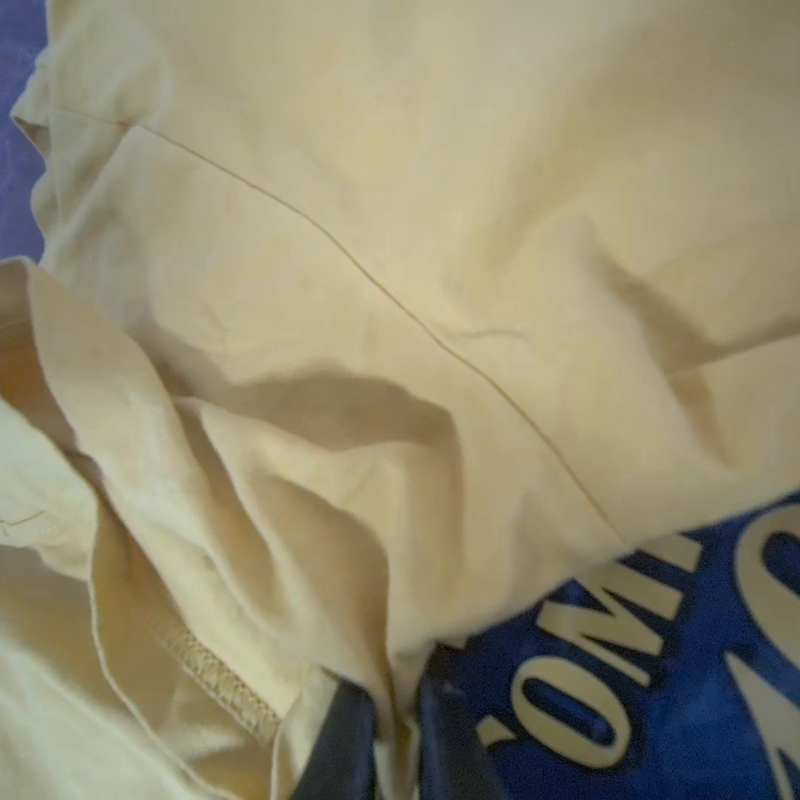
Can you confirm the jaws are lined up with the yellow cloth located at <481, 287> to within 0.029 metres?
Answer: nope
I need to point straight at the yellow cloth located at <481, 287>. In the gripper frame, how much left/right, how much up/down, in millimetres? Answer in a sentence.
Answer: The alignment correction needed for the yellow cloth located at <481, 287> in the gripper frame is 20 millimetres to the right and 66 millimetres up.
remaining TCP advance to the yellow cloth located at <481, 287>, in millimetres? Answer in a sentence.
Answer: The fingertips would draw even with the yellow cloth located at <481, 287> after a forward move of 31 millimetres.
